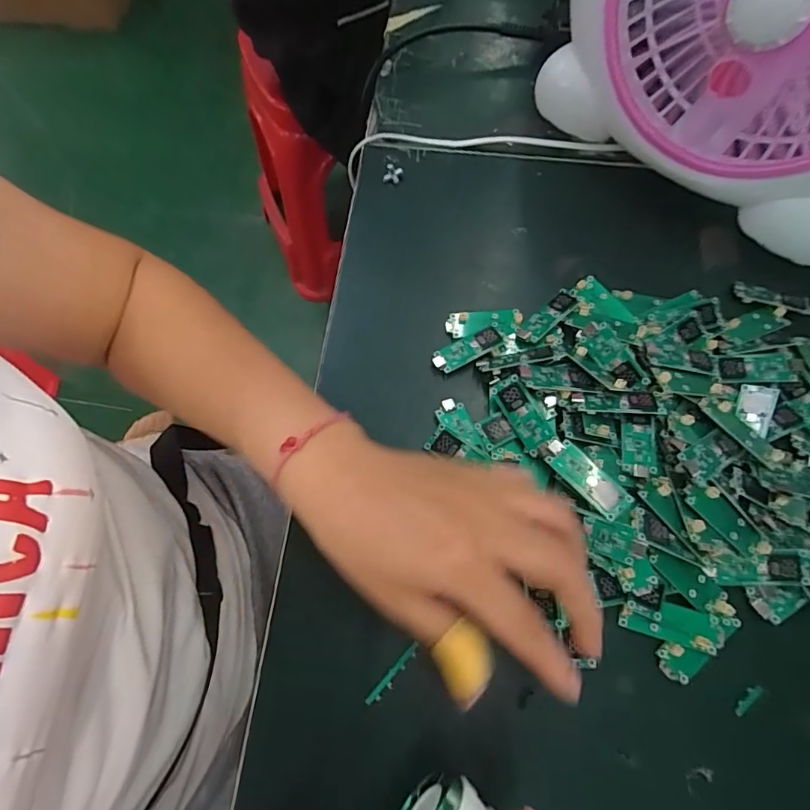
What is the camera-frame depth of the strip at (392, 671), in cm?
25.0
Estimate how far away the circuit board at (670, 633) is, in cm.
25.2
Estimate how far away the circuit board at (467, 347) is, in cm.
31.4
